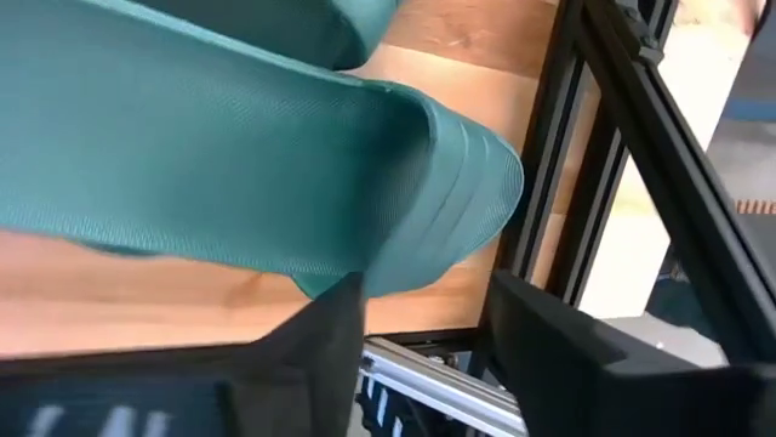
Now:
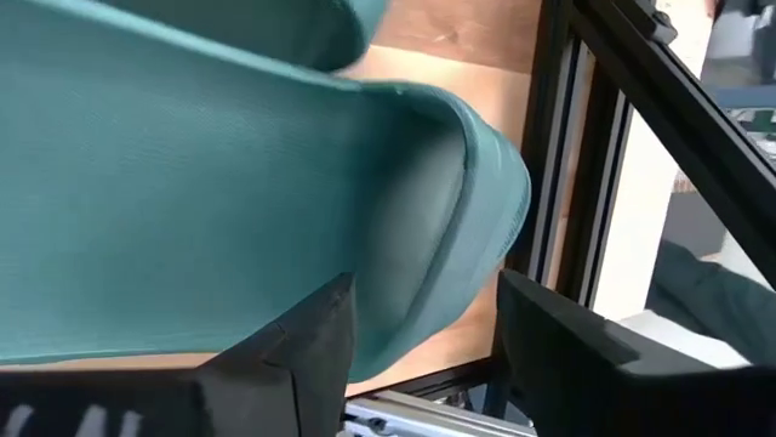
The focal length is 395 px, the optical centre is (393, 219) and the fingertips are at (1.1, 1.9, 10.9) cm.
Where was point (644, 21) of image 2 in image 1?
[632, 42]
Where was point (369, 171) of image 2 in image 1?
[368, 153]
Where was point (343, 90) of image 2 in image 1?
[349, 85]
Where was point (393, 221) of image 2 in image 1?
[391, 194]
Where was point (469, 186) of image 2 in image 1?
[426, 172]
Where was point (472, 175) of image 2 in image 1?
[429, 164]
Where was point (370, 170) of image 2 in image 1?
[369, 152]
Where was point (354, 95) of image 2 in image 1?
[357, 89]
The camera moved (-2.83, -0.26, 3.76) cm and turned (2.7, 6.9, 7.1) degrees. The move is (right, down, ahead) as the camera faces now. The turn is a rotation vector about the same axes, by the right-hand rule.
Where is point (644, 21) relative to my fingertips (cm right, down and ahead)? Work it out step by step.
Match in image 1: (632, 42)
Lens distortion: small
Corrected for the turn = (632, 42) rotated by (-2.7, -6.9, -7.1) degrees = (547, 50)
Parallax in x = 547 − 644 = -97 px
Pixels from centre = 547 − 393 = 154 px
Depth = (focal length × move right − pixels from centre × move ahead) / parallax = (395 × (-2.83) − 154 × 3.76) / (-97) = (-1117.85 − 579.04) / (-97) = -1696.89 / (-97) = 17.5 cm
Right of the camera ≈ 11.3 cm
Down from the camera ≈ -8.9 cm
From the fingertips = (right, down, depth) − fingertips = (11.3, -8.9, 17.5) − (1.1, 1.9, 10.9) = (10.2, -10.8, 6.6) cm
Between the fingers? no
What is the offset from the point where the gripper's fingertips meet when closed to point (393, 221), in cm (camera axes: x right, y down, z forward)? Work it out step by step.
Match in image 1: (391, 194)
Lens distortion: small
Corrected for the turn = (391, 194) rotated by (-2.7, -6.9, -7.1) degrees = (341, 216)
Parallax in x = 341 − 393 = -52 px
Pixels from centre = 341 − 393 = -52 px
Depth = (focal length × move right − pixels from centre × move ahead) / parallax = (395 × (-2.83) − (-52) × 3.76) / (-52) = (-1117.85 − (-195.52)) / (-52) = -922.33 / (-52) = 17.7 cm
Right of the camera = (x − centre x) × depth / focal length = (393 − 393) × 17.7 / 395 = 0.0 cm
Down from the camera = (y − centre y) × depth / focal length = (221 − 219) × 17.7 / 395 = 0.1 cm
From the fingertips = (right, down, depth) − fingertips = (0.0, 0.1, 17.7) − (1.1, 1.9, 10.9) = (-1.1, -1.8, 6.8) cm
Between the fingers? no
